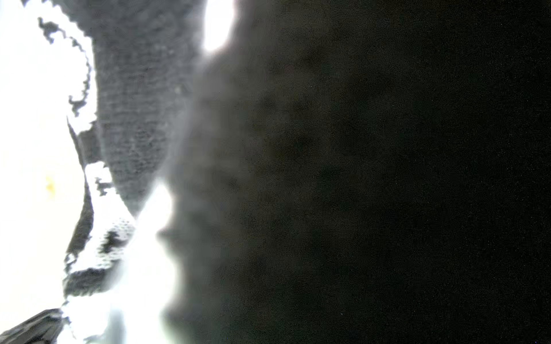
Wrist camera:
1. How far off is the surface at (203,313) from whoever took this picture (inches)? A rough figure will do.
3 in.
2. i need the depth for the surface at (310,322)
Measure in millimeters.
73 mm.
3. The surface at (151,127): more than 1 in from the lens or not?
Yes.
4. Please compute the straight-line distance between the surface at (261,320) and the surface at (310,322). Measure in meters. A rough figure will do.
0.02 m.
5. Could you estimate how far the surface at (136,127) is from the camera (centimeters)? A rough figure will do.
8 cm.
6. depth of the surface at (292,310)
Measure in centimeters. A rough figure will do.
8 cm.
